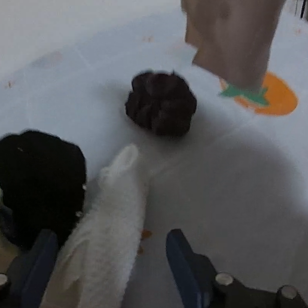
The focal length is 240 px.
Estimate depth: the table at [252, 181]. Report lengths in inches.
6.0 in
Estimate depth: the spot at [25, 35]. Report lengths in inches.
11.5 in
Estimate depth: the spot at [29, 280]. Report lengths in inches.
2.6 in
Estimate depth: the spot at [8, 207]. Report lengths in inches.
4.9 in
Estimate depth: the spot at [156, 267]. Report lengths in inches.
4.8 in
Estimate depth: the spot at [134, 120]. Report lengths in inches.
7.3 in
